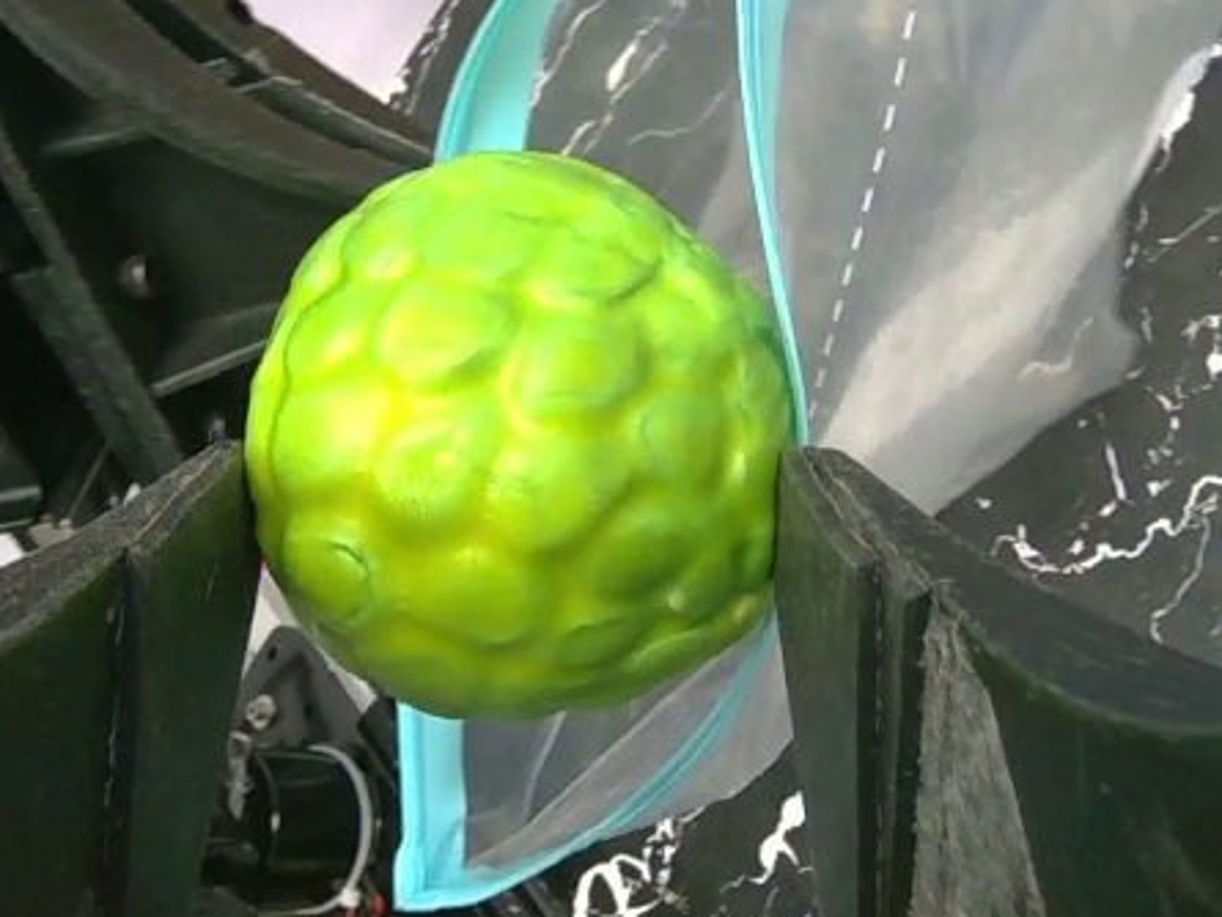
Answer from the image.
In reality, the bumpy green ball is 6.2 cm wide.
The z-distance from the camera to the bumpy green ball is 12.3 cm.
